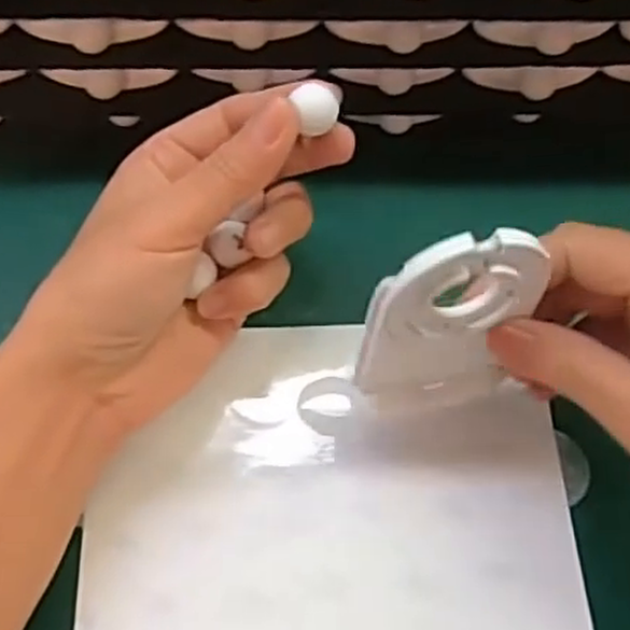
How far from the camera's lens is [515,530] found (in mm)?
307

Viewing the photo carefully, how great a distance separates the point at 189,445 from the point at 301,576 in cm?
6.2

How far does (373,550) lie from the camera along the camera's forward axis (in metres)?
0.304

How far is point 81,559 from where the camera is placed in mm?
299

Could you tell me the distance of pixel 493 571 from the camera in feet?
0.990

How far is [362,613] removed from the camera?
11.65 inches

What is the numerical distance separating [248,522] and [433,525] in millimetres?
67

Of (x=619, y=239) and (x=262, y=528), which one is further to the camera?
(x=262, y=528)

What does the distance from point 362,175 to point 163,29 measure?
107mm

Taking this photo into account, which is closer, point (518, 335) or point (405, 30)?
point (518, 335)

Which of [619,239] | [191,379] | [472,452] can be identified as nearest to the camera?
[619,239]

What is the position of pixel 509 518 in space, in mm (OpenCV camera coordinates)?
(71, 73, 309)

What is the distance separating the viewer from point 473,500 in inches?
12.32

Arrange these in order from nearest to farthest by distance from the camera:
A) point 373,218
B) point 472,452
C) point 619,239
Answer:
point 619,239, point 472,452, point 373,218

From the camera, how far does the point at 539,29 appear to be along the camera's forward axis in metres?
0.315

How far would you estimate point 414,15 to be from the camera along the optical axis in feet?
0.977

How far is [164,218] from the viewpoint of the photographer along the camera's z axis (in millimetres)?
252

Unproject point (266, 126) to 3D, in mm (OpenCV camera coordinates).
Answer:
(-15, -59, 253)

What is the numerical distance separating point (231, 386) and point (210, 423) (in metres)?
0.016

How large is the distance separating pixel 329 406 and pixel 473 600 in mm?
84

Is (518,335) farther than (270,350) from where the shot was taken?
No

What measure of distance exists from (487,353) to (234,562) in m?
0.113

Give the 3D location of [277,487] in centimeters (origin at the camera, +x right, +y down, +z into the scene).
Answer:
(-1.4, 6.2, 31.0)
